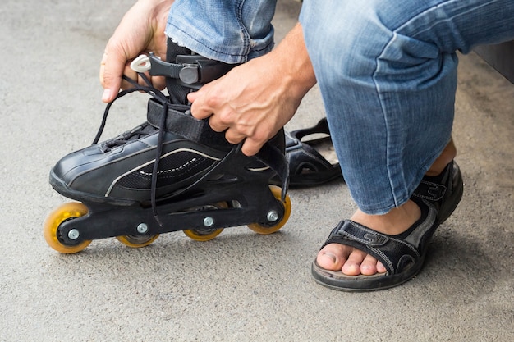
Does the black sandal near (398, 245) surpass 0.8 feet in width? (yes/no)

No.

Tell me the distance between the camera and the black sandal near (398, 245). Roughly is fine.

It's about 4 feet away.

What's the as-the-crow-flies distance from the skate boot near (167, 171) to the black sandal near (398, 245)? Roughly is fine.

Approximately 1 foot.

